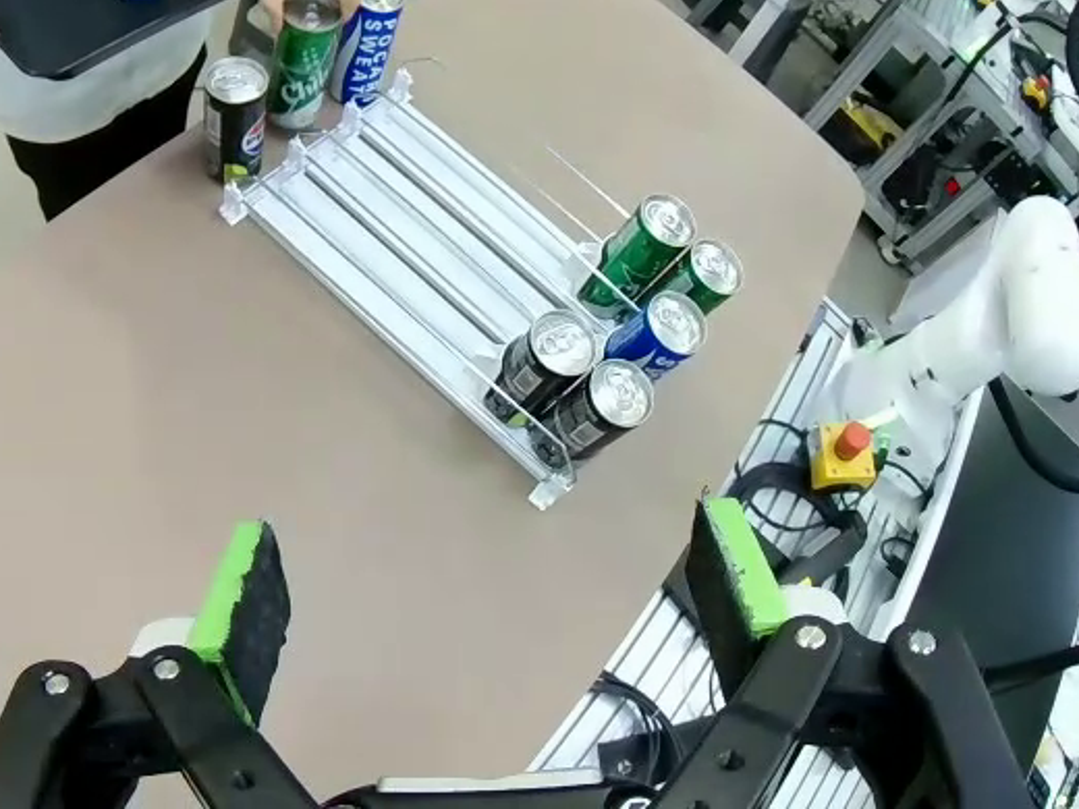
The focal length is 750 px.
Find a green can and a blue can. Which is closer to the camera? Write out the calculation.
Green can: at (658, 233), depth ≈ 57.5 cm
Blue can: at (368, 36), depth ≈ 66.3 cm
Compare the depths: 57.5 < 66.3
Closer to the camera: green can
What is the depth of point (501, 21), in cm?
85.9
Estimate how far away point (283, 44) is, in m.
0.59
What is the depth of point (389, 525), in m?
0.56
